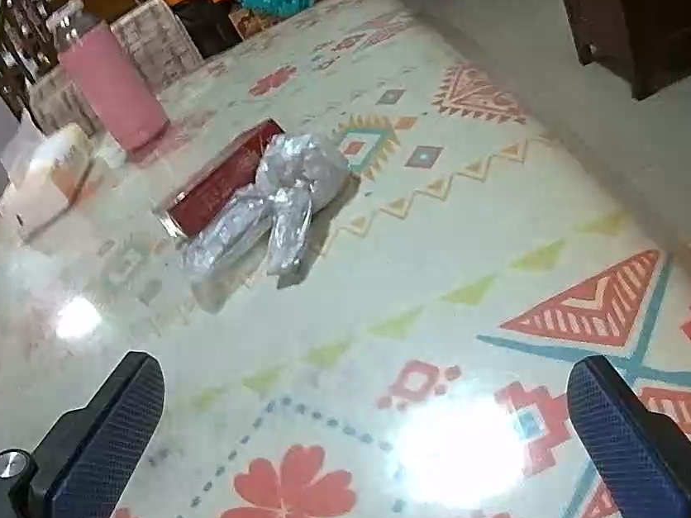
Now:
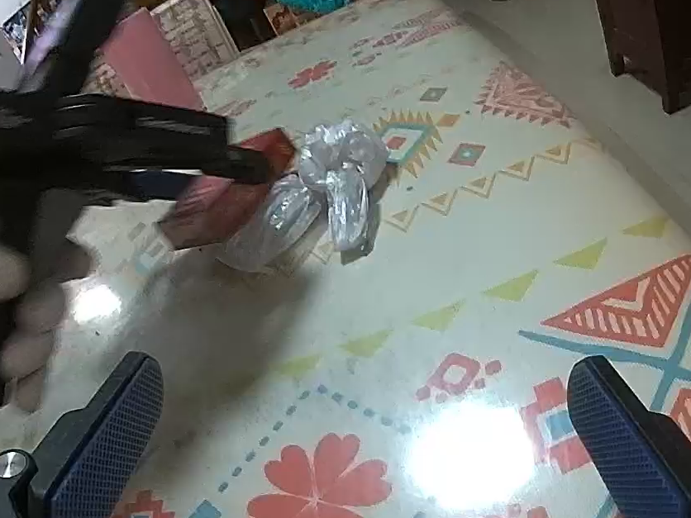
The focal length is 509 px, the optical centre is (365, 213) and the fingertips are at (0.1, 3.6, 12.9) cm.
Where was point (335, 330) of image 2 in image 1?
[298, 341]
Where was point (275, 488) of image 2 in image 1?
[245, 501]
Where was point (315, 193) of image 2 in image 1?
[268, 207]
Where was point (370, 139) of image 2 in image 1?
[325, 153]
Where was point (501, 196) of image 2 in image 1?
[458, 198]
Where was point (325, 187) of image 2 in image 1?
[274, 205]
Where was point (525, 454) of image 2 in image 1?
[487, 459]
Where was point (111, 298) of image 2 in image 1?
[81, 317]
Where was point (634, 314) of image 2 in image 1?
[594, 313]
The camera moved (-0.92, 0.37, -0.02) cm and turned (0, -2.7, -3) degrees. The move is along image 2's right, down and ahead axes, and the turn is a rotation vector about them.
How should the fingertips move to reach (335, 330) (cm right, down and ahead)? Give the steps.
Same point in image 1: (298, 341)
Lens distortion: too large to triangulate
Depth by eye ~ 21.4 cm
Right of the camera = (x - centre x) * depth / focal length = (335 - 365) * 21.4 / 509 = -1.3 cm
Down from the camera = (y - centre y) * depth / focal length = (330 - 213) * 21.4 / 509 = 4.9 cm
From the fingertips = (right, down, depth) - fingertips = (-1.3, 4.9, 21.4) - (0.1, 3.6, 12.9) = (-1.4, 1.3, 8.5) cm
Between the fingers? no
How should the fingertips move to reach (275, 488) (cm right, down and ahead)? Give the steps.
Same point in image 1: (245, 501)
Lens distortion: too large to triangulate
Depth by eye ~ 16.3 cm
Right of the camera ~ -3.2 cm
Down from the camera ~ 10.0 cm
From the fingertips = (right, down, depth) - fingertips = (-3.2, 10.0, 16.3) - (0.1, 3.6, 12.9) = (-3.3, 6.4, 3.4) cm
Between the fingers? no
